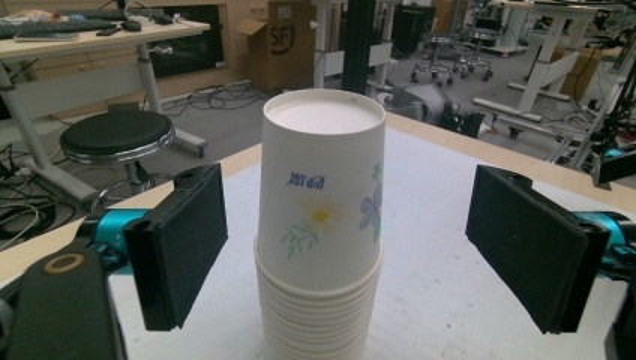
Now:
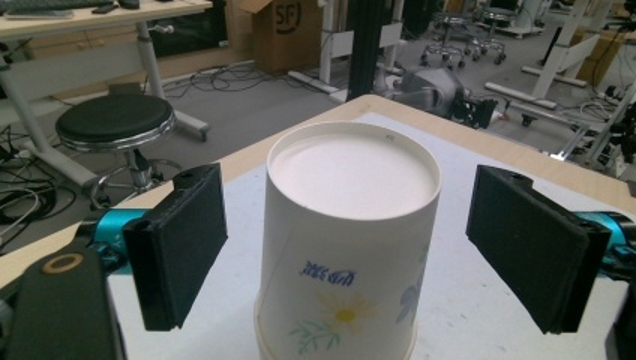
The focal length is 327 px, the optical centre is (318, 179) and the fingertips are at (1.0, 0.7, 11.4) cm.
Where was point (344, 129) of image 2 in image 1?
[319, 96]
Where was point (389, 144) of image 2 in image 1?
[354, 108]
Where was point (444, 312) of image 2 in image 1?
[420, 278]
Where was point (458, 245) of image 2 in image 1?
[436, 225]
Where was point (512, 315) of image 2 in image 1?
[481, 280]
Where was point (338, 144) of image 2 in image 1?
[316, 105]
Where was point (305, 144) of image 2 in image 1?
[291, 105]
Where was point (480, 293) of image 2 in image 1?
[453, 263]
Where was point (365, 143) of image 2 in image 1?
[335, 104]
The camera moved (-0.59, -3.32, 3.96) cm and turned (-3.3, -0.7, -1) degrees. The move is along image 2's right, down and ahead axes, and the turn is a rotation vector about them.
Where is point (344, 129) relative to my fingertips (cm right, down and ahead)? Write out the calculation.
Same point in image 1: (319, 96)
Lens distortion: small
Corrected for the turn = (319, 96) rotated by (3.3, 0.7, 1) degrees = (325, 76)
Disparity in y = 76 - 129 = -53 px
Pixels from centre = 76 - 179 = -103 px
Depth = (focal length * move down - pixels from centre * move ahead) / disparity = (327 * (-3.32) - (-103) * 3.96) / (-53) = (-1085.64 - (-407.88)) / (-53) = -677.76 / (-53) = 12.8 cm
Right of the camera = (x - centre x) * depth / focal length = (344 - 318) * 12.8 / 327 = 1.0 cm
Down from the camera = (y - centre y) * depth / focal length = (129 - 179) * 12.8 / 327 = -2.0 cm
Offset = (right, down, depth) - fingertips = (1.0, -2.0, 12.8) - (1.0, 0.7, 11.4) = (0.0, -2.7, 1.4) cm
Would closing now pinch that exact spot? no
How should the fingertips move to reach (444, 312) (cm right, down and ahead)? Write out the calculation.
Same point in image 1: (420, 278)
Lens distortion: small
Corrected for the turn = (420, 278) rotated by (3.3, 0.7, 1) degrees = (421, 260)
Disparity in y = 260 - 312 = -52 px
Pixels from centre = 260 - 179 = 81 px
Depth = (focal length * move down - pixels from centre * move ahead) / disparity = (327 * (-3.32) - 81 * 3.96) / (-52) = (-1085.64 - 320.76) / (-52) = -1406.4 / (-52) = 27.0 cm
Right of the camera: about 10.6 cm
Down from the camera: about 11.1 cm
Offset = (right, down, depth) - fingertips = (10.6, 11.1, 27.0) - (1.0, 0.7, 11.4) = (9.6, 10.4, 15.6) cm
Would closing now pinch that exact spot? no
